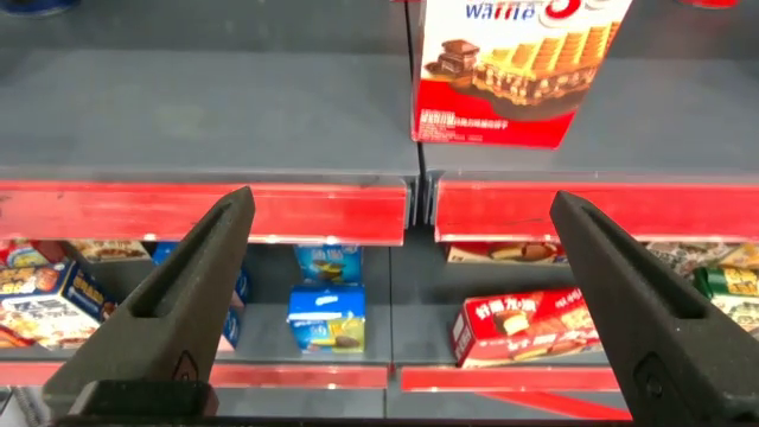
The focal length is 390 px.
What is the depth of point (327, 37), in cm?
35.0
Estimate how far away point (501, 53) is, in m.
0.210
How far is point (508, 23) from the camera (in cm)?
19.6
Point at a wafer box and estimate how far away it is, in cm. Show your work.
Pixel: (510, 55)
Edge pixels: (415, 74), (595, 74)
Span in the image = 595 − 415 = 180 px
True span ≈ 10.1 cm
Distance = focal length × true span ÷ span in the image = 390 × 10.1 ÷ 180 = 21.9 cm
